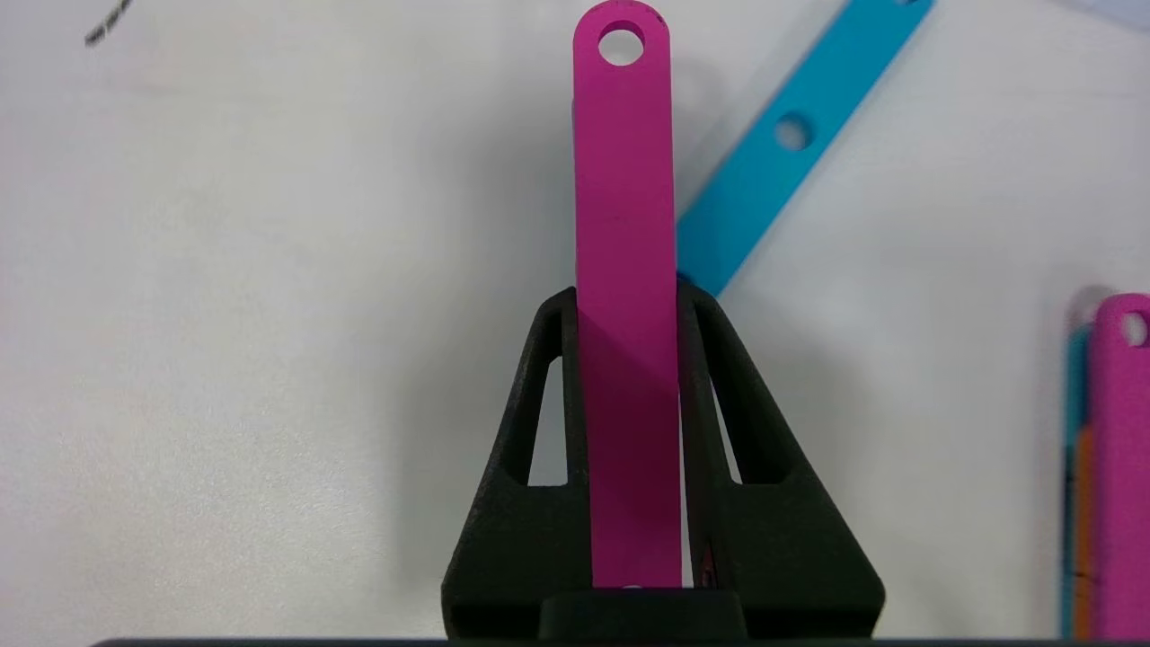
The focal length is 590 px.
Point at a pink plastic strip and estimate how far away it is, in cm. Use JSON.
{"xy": [621, 109], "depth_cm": 11.6}
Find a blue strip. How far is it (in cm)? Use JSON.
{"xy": [737, 208], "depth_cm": 14.2}
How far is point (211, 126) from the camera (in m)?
0.137
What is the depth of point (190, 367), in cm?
13.2
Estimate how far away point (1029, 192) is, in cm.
16.2
